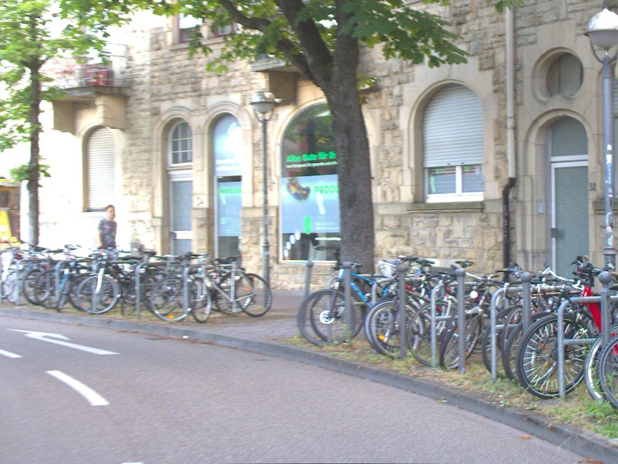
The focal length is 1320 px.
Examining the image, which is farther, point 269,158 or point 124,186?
point 124,186

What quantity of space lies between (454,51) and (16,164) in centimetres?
1673

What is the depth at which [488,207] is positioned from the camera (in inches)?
850

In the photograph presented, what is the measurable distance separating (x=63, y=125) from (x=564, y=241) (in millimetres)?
14644

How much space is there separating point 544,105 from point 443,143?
10.0 feet

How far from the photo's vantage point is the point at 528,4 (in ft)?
68.5

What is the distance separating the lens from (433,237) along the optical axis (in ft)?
75.4

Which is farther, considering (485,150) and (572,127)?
(485,150)

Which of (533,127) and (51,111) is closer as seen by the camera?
(533,127)

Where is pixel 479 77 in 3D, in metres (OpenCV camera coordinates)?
(2.84, -2.55, 21.97)

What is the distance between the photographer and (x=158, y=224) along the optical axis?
29.9 metres

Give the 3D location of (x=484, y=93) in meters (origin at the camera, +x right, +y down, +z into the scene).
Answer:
(2.91, -2.27, 21.86)

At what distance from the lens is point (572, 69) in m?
20.5

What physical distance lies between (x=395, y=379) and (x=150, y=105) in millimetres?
17895

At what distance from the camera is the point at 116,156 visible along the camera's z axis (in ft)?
103

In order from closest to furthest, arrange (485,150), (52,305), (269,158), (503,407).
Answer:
(503,407)
(485,150)
(52,305)
(269,158)

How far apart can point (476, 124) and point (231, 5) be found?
467cm

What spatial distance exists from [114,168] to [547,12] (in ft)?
45.3

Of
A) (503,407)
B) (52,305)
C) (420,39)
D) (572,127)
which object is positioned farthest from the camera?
(52,305)

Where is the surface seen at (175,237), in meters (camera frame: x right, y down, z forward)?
(-3.01, 0.12, 29.73)

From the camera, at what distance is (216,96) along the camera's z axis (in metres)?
28.5

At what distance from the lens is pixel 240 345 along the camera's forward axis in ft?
58.2

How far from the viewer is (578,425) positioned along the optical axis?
9.67 metres
